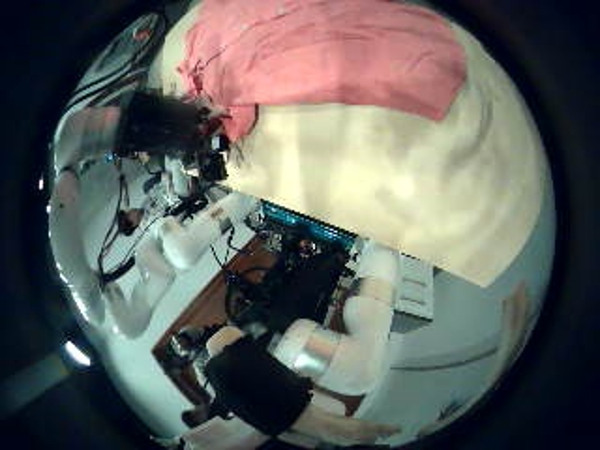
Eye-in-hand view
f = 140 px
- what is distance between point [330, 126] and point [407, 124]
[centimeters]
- 11 cm
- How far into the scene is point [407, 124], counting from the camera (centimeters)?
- 13 cm
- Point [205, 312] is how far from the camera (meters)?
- 1.18 m
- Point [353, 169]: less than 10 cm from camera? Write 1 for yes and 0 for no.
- 0
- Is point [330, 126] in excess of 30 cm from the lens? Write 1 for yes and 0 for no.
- 0
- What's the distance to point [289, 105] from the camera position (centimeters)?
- 20 cm
